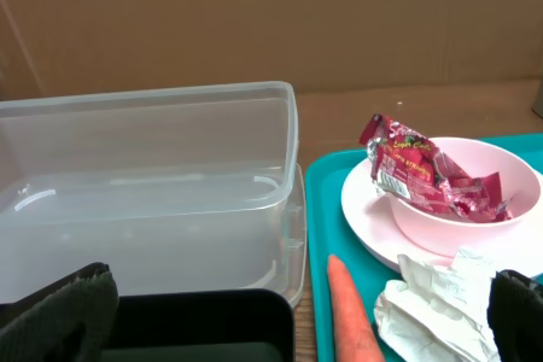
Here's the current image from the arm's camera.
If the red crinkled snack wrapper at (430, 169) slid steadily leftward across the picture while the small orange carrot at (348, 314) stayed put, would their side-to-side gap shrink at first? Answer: yes
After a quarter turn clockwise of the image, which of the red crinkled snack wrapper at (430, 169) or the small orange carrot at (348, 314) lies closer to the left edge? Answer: the small orange carrot
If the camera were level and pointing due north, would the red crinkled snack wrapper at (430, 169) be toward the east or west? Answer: east
